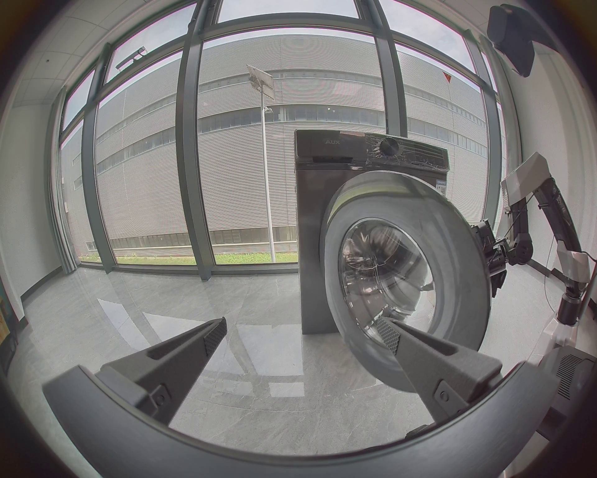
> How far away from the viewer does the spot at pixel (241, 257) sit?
about 129 centimetres
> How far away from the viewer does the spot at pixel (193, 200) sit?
about 100 centimetres
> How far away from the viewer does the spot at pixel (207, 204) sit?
about 113 centimetres
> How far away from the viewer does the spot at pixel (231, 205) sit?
about 114 centimetres
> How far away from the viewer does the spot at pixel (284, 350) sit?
about 63 centimetres
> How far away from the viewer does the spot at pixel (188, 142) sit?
about 88 centimetres
